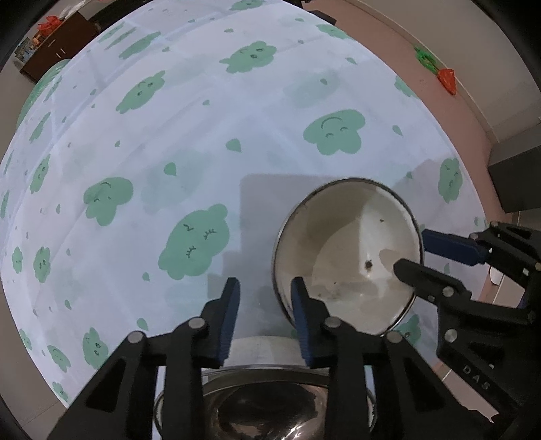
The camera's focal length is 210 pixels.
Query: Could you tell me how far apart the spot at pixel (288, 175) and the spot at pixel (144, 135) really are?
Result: approximately 5.6 inches
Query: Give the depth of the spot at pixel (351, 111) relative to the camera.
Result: approximately 6.5 inches
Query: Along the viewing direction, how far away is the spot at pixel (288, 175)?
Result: approximately 6.3 inches
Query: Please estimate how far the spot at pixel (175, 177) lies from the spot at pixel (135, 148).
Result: approximately 2.4 inches
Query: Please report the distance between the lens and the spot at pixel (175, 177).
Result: approximately 6.3 inches
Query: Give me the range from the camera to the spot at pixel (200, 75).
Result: approximately 6.4 inches
